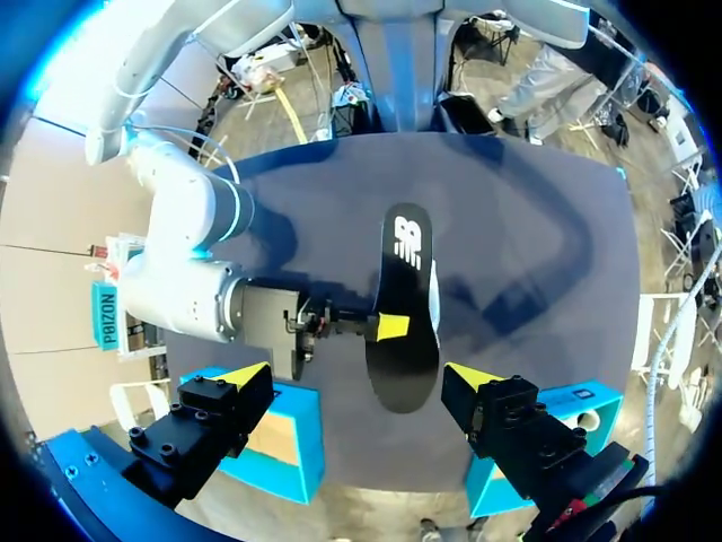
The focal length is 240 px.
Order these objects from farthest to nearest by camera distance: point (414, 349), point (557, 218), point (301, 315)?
1. point (557, 218)
2. point (414, 349)
3. point (301, 315)

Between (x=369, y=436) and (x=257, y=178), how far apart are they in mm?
755

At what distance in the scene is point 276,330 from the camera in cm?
22.2

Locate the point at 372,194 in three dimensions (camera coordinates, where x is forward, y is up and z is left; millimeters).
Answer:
(528, 189, -32)

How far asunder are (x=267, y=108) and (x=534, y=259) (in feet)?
6.958

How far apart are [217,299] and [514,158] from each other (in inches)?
26.61

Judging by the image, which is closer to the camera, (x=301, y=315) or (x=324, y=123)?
(x=301, y=315)

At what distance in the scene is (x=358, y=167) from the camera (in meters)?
0.539

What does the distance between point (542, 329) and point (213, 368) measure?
893mm

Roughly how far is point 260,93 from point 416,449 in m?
2.604

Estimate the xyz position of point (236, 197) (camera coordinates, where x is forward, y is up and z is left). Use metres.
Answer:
(0.302, 0.116, 0.179)

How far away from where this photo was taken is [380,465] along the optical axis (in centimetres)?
48.6

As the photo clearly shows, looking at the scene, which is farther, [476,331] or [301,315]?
[476,331]

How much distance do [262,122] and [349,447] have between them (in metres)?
2.141

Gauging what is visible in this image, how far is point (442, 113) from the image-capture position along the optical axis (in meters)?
0.922

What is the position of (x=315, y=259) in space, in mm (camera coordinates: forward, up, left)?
(550, 41, 102)

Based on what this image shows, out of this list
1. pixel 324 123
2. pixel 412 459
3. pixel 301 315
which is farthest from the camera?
pixel 324 123

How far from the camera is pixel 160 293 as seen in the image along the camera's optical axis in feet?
0.677

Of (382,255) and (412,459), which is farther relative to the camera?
(412,459)

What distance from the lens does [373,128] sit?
1008 millimetres

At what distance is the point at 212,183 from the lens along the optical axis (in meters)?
0.239

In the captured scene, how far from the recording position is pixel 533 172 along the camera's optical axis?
444mm

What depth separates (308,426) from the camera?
452mm
